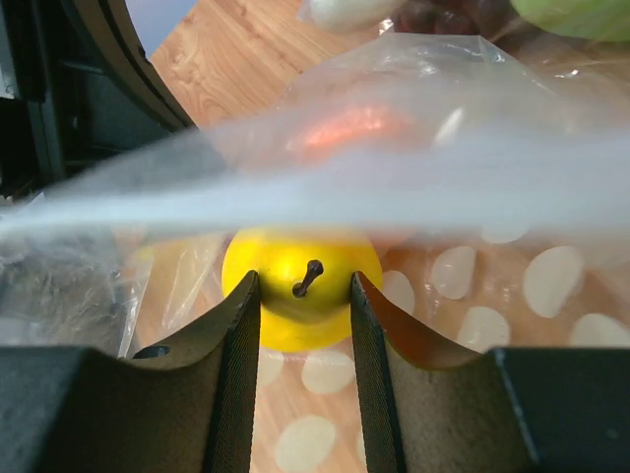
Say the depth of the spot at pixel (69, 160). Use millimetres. Approx. 156 millimetres
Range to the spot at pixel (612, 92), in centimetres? Approx. 19 centimetres
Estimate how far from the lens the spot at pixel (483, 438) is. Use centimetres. Approx. 4 centimetres
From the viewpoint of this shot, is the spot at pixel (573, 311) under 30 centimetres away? Yes
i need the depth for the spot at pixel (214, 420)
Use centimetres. Approx. 7 centimetres
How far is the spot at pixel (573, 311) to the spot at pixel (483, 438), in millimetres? Approx. 158 millimetres
